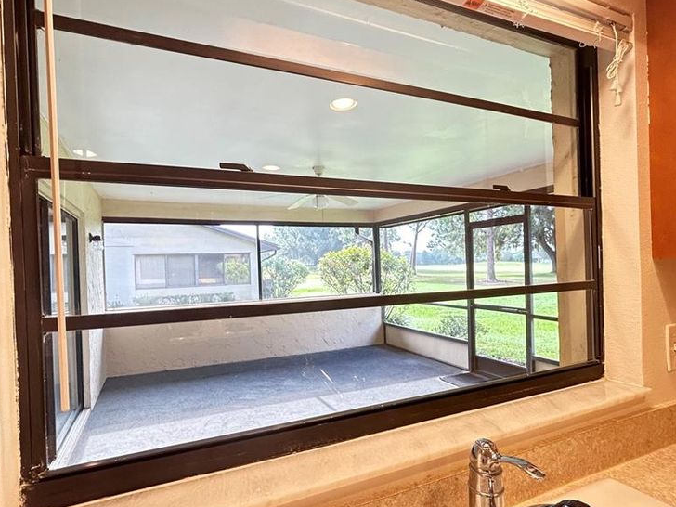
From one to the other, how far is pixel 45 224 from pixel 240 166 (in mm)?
339

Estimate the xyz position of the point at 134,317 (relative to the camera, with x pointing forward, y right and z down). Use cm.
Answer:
(58, -34, 11)

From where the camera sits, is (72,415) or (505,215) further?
(505,215)

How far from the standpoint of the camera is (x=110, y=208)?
0.83 meters

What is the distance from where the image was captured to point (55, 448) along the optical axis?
1.82 feet

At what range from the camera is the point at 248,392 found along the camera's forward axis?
1290 mm

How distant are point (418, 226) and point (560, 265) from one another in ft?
2.22

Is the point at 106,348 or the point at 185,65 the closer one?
the point at 185,65

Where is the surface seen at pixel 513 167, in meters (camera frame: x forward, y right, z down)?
(1.20, 0.56, -0.27)

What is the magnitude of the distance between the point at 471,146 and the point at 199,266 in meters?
1.08

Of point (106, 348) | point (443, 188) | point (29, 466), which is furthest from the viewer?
point (106, 348)

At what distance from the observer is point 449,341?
8.35 feet

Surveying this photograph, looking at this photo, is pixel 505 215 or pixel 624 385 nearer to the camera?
pixel 624 385

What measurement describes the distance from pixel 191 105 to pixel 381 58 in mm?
597

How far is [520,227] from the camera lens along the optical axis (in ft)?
5.58

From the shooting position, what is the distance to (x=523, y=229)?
167 centimetres

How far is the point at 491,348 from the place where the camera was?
211 cm

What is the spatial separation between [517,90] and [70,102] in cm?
120

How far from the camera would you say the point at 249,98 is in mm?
1213

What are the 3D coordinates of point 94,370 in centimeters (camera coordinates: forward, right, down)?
(120, -83, 40)

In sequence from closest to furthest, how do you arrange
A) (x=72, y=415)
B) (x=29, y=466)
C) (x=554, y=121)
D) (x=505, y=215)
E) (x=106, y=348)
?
(x=29, y=466) → (x=72, y=415) → (x=554, y=121) → (x=106, y=348) → (x=505, y=215)

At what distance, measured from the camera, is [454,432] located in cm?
74

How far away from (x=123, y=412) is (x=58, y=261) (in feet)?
2.95
